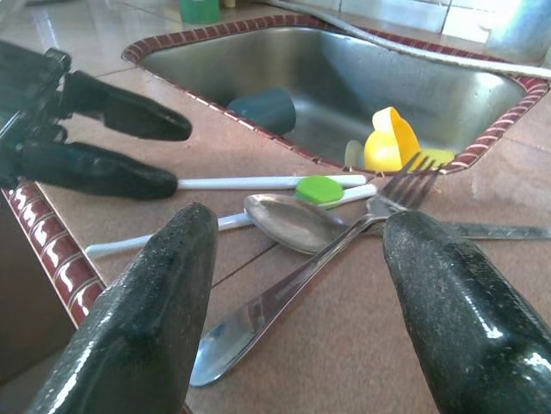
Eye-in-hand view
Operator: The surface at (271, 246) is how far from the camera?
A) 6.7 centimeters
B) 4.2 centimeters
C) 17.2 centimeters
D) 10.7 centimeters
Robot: C
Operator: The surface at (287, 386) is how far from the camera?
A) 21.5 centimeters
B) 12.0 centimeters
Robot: B
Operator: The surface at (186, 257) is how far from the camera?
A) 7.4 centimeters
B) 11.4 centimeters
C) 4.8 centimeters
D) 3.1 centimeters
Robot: A
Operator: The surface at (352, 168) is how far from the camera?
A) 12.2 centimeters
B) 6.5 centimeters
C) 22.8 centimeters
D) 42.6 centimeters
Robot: C
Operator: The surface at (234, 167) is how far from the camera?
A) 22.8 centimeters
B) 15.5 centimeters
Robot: A
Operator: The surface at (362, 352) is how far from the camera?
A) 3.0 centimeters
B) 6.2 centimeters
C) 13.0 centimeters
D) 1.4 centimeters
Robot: C
